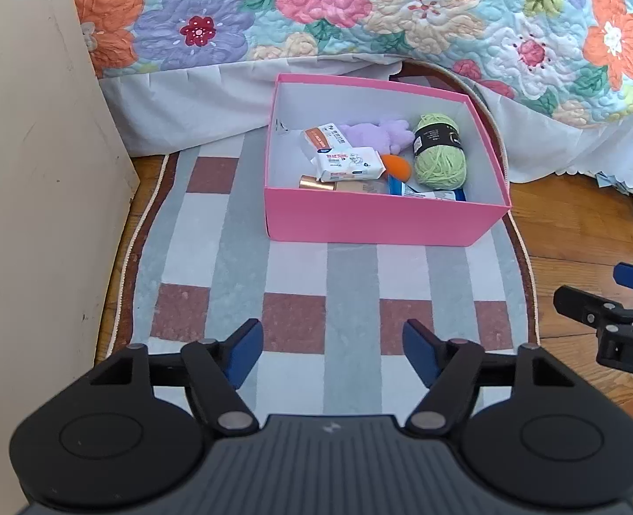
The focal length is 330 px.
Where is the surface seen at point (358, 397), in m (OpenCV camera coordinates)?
(0.045, 0.153, 0.336)

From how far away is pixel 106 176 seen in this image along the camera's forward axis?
340mm

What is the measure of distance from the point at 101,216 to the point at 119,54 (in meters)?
0.210

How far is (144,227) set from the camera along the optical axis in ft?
1.326

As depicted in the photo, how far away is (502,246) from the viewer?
17.58 inches

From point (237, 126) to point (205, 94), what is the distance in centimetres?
7.6

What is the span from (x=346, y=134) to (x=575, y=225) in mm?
482

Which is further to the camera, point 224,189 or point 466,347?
point 224,189

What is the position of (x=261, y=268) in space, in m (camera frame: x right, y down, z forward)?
(-0.067, 0.014, 0.394)

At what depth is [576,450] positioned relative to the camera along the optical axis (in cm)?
4.0

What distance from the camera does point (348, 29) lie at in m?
0.385

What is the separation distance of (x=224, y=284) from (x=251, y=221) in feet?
0.305

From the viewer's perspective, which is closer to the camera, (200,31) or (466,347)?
(466,347)

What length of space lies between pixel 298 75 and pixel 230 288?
0.968 feet

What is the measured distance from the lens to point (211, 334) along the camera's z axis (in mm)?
351

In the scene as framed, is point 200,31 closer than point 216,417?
No

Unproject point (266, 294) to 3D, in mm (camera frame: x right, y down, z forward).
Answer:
(-58, 43, 380)

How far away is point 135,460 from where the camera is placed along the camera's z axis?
4.6 centimetres

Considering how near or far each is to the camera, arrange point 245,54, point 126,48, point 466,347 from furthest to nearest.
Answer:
point 245,54 → point 126,48 → point 466,347

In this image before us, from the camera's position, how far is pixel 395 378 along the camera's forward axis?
34.9 centimetres

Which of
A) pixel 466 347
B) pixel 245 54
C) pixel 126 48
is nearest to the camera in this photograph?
pixel 466 347

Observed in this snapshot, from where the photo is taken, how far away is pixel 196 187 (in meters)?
0.440

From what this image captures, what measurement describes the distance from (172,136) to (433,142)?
0.382 metres
